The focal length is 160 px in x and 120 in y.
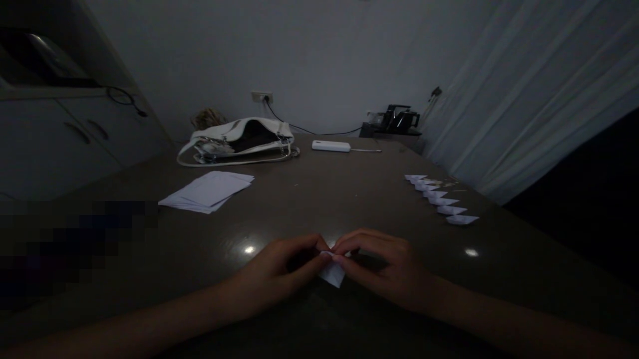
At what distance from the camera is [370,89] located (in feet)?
4.22

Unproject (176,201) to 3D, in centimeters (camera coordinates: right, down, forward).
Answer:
(-26.7, 4.9, 29.0)

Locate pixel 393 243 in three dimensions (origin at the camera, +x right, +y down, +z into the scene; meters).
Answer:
(0.070, 0.082, 0.157)

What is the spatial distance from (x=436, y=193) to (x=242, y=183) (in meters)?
0.46

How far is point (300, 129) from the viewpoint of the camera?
1459mm

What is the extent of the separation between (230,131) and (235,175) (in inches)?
9.22

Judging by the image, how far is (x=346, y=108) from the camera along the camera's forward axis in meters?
1.38

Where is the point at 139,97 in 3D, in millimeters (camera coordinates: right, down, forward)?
(-1029, -630, 897)

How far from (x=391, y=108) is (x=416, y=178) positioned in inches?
45.69

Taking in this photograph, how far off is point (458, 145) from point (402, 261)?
1.38 m

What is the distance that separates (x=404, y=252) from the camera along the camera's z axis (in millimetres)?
152

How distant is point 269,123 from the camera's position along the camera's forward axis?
20.45 inches

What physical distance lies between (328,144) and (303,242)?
522 millimetres

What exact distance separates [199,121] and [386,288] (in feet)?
5.19

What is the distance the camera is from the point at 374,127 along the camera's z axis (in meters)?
1.30

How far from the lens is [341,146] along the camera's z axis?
61.5 cm

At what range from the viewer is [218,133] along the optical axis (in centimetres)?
50.8

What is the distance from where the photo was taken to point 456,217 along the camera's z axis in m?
0.31
